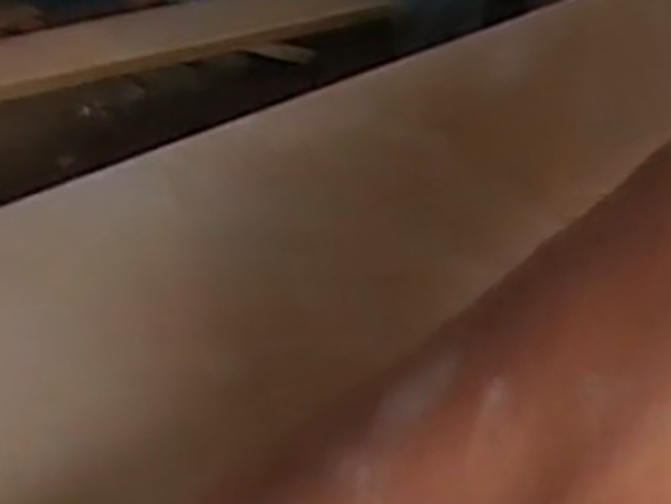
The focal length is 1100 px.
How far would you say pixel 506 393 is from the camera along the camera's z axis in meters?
0.128

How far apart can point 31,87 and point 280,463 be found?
207mm

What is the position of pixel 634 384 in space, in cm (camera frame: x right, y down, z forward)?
(3.3, 1.5, 12.2)

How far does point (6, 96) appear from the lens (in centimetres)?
40.2

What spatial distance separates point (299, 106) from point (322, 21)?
0.389 feet

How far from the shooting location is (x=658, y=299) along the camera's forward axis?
127 mm

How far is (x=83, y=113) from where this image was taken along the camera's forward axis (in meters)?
0.413

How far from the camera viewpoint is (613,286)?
0.427 feet

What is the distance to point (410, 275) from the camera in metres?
0.282

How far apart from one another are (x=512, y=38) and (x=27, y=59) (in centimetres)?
18.2

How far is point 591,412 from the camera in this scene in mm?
122

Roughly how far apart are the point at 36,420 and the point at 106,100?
0.181 metres

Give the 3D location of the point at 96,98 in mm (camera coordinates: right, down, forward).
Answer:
(-89, -57, 413)

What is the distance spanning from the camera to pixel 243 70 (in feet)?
1.388

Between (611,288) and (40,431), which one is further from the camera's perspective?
(40,431)

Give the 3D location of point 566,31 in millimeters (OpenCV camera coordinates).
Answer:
(72, -69, 336)

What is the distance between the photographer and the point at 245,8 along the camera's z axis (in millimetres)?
424

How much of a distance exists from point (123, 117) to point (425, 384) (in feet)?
0.979

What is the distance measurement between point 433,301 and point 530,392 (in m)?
0.151
